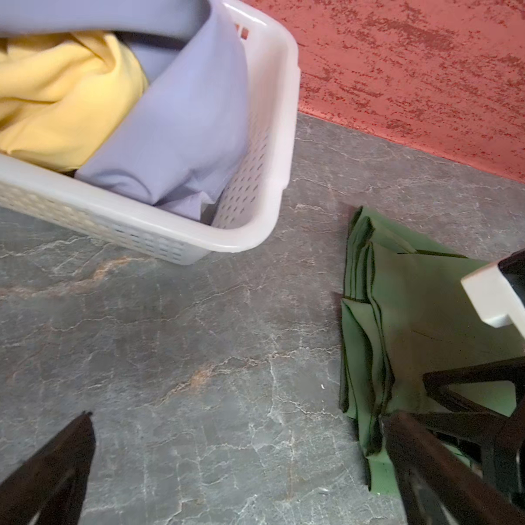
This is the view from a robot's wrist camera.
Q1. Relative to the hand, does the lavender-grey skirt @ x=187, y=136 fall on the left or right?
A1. left

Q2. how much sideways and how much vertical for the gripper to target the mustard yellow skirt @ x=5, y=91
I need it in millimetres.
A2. 123 to the left, 92 up

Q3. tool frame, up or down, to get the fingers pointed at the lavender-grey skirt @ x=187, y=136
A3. up

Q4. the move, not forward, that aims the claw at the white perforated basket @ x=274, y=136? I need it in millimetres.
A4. 25 to the right, 65 up

